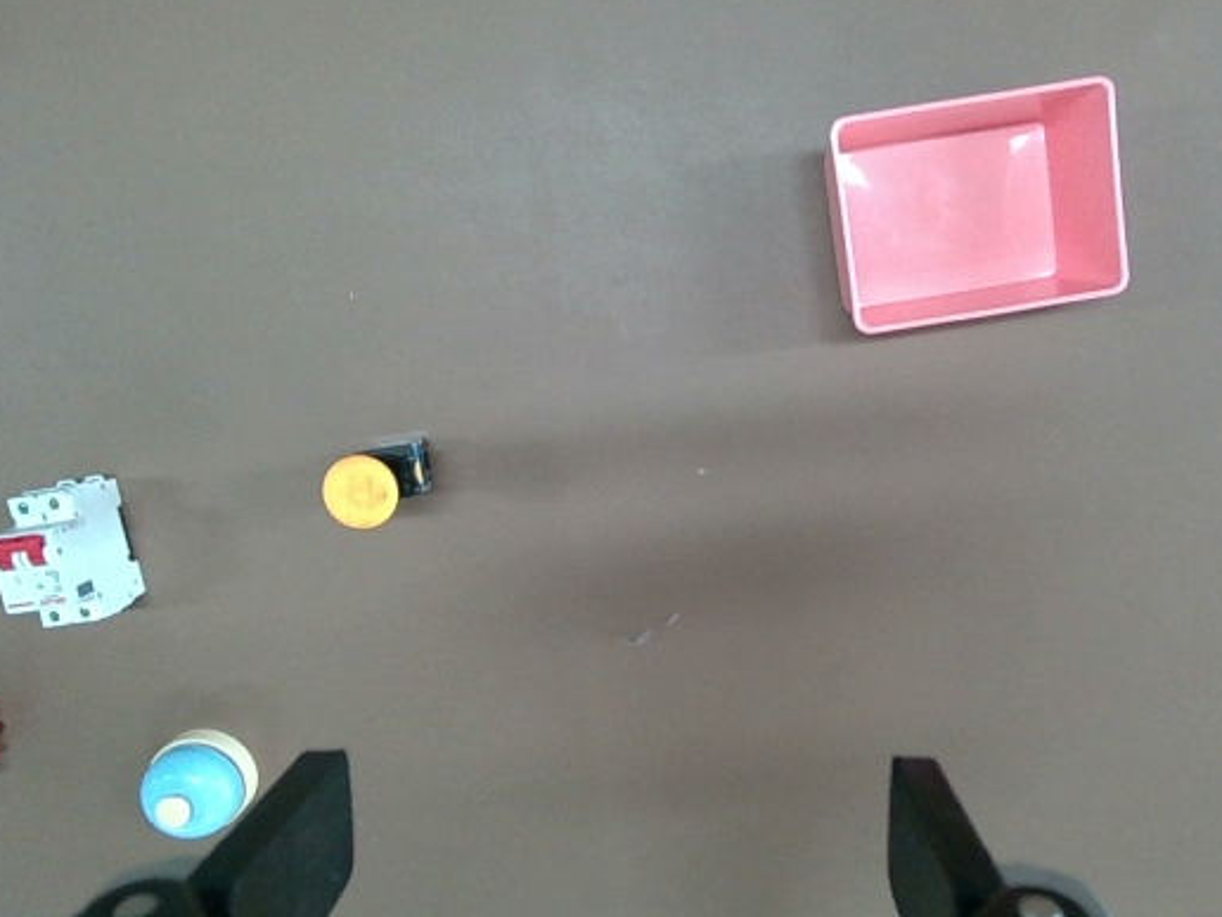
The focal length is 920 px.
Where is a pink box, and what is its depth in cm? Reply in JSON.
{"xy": [976, 207], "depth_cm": 53.5}
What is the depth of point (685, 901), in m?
0.61
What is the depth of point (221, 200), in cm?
52.3
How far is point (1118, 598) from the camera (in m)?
0.58
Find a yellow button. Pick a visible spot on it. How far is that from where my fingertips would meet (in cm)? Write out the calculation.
Where the fingertips would meet: pixel (630, 780), depth: about 16.4 cm
Yellow button: pixel (361, 491), depth: about 47.9 cm
Forward = object depth - fingertip depth = 47.9 - 16.4 = 31.5 cm
Right of the fingertips: about -16.2 cm
Down from the fingertips: about -3.6 cm
Distance = sqrt(forward^2 + right^2 + down^2) = sqrt(31.5^2 + (-16.2)^2 + (-3.6)^2) = 35.6 cm
